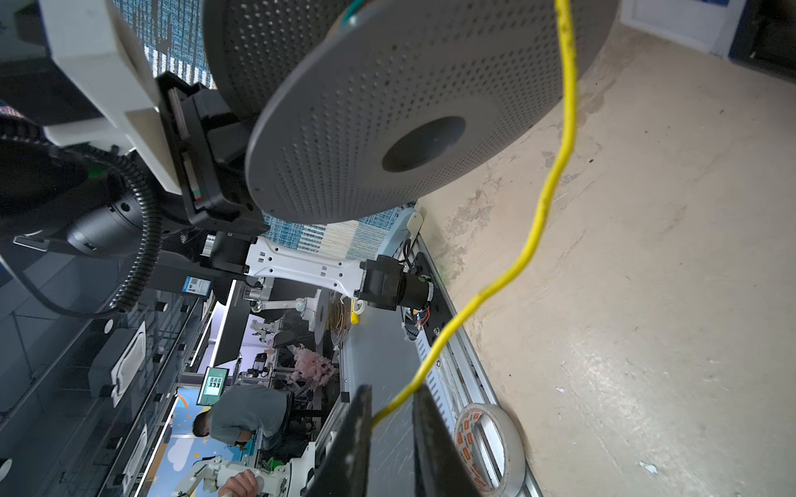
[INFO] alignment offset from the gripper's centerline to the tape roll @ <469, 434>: right by 10.5 centimetres, down by 29.5 centimetres
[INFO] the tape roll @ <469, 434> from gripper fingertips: 35.4 centimetres
